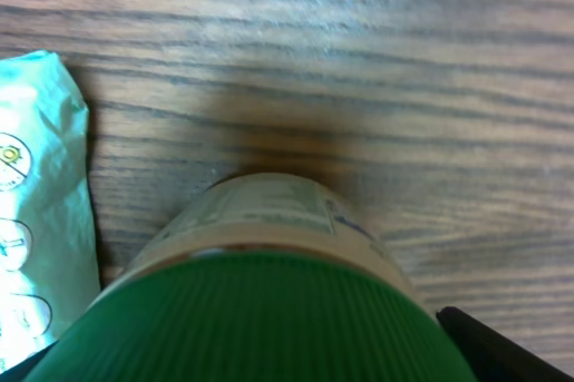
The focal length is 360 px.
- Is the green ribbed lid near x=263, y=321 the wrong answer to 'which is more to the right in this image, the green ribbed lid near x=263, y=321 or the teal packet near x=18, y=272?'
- No.
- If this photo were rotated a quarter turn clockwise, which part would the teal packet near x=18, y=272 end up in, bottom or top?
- Top.
